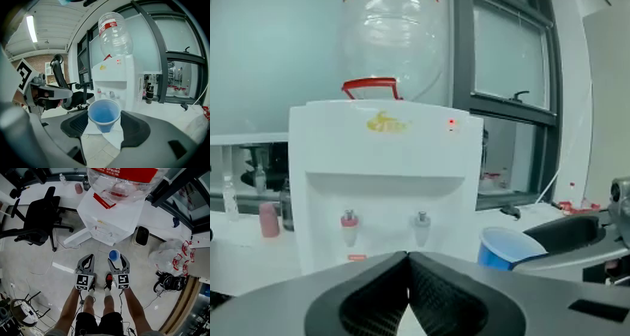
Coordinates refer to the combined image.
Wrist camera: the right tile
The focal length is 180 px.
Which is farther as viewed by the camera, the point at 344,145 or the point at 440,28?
the point at 440,28

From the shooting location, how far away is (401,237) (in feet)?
0.99

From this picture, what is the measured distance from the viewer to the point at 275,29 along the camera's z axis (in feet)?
2.01

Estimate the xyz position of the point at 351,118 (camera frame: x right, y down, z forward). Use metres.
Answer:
(-0.091, -0.066, 0.224)

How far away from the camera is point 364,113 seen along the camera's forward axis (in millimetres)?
227

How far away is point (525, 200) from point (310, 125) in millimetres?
1408

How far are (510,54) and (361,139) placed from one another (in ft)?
4.24

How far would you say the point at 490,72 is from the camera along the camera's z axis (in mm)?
1009

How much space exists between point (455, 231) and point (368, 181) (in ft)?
0.54

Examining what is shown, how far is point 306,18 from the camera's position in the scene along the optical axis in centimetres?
65.5

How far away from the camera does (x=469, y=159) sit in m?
0.27

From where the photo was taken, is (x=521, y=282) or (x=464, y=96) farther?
(x=464, y=96)

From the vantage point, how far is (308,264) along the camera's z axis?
24.5cm

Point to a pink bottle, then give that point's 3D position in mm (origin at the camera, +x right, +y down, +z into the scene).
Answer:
(268, 217), at (-582, 197, 551)

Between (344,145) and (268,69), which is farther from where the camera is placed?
(268,69)

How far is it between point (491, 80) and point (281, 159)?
1.33 m

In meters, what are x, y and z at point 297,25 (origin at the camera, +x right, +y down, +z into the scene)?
(-0.606, -0.726, 0.648)

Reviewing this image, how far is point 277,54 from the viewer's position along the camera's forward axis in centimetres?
65.0
